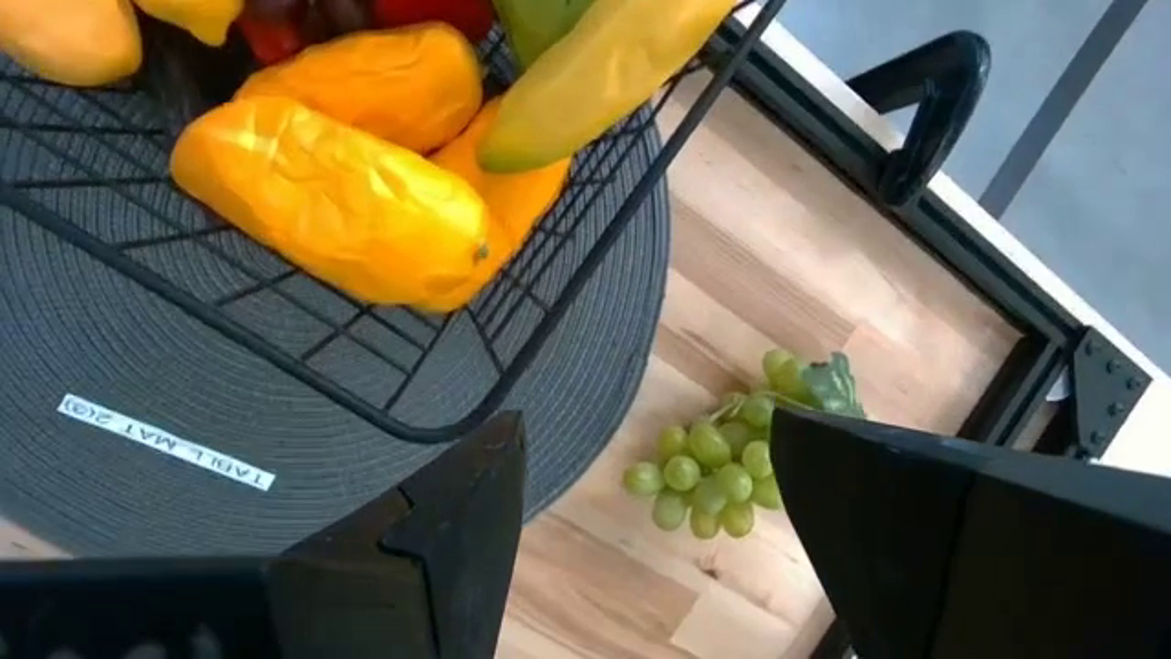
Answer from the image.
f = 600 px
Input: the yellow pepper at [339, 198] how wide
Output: 50 millimetres
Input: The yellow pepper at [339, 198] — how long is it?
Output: 107 millimetres
